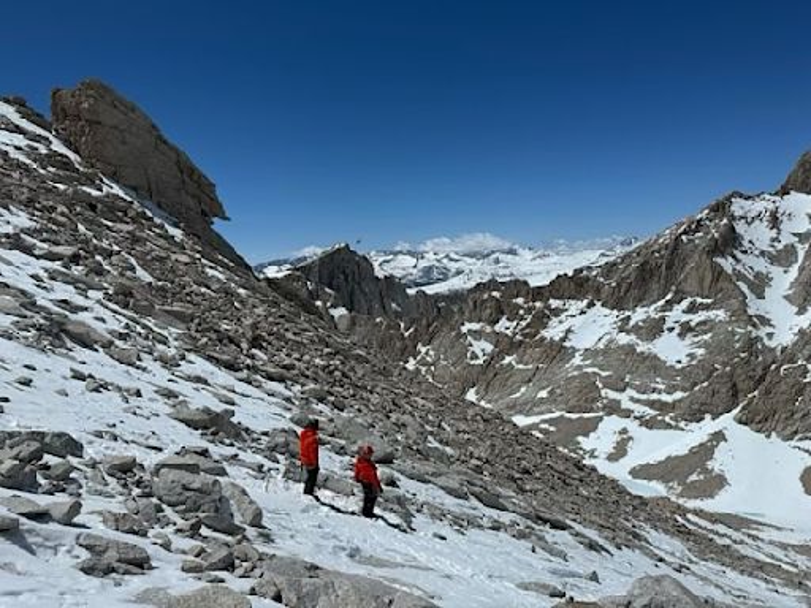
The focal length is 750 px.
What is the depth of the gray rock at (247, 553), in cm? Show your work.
Opposite edges: (233, 552), (258, 552)
True size ≈ 36.3 cm
Apparent size = 258 - 233 = 25 px
Depth = focal length * true size / apparent size = 750 * 36.3 / 25 = 1089.0 cm
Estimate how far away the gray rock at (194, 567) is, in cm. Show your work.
Opposite edges: (180, 566), (204, 567)
True size ≈ 32.0 cm
Apparent size = sqrt((204 - 180)^2 + (567 - 566)^2) = 24 px
Depth = focal length * true size / apparent size = 750 * 32.0 / 24 = 1000.0 cm
